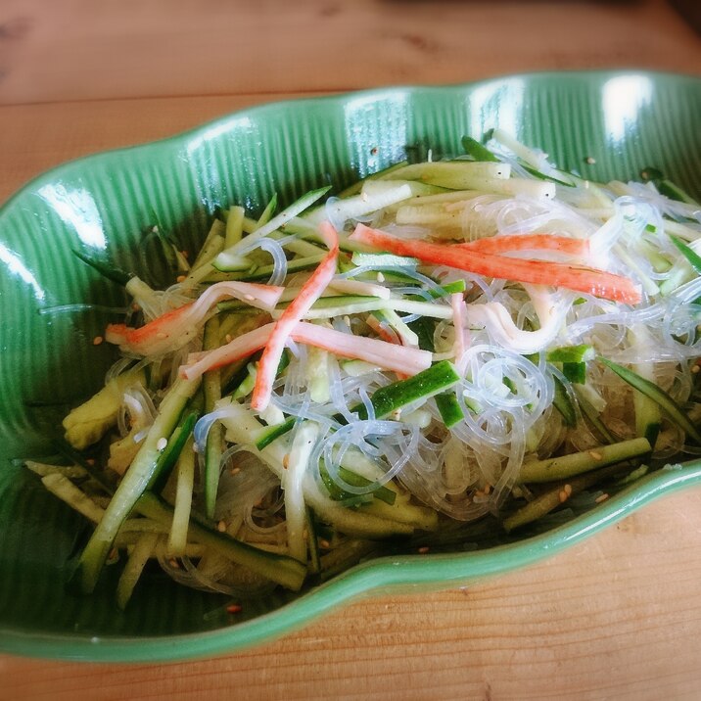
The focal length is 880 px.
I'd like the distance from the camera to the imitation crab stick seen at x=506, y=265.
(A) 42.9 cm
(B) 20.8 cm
(B)

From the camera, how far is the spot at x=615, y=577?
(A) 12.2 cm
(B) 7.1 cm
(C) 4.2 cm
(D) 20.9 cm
(D)

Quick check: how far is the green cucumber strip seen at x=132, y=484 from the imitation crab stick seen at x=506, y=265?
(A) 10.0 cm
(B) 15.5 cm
(A)

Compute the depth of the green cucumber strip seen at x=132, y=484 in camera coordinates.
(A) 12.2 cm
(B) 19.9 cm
(B)

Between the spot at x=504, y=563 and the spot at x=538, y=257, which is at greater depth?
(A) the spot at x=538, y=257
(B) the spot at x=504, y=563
(A)

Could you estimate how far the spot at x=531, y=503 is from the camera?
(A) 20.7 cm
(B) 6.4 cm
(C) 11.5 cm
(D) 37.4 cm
(A)

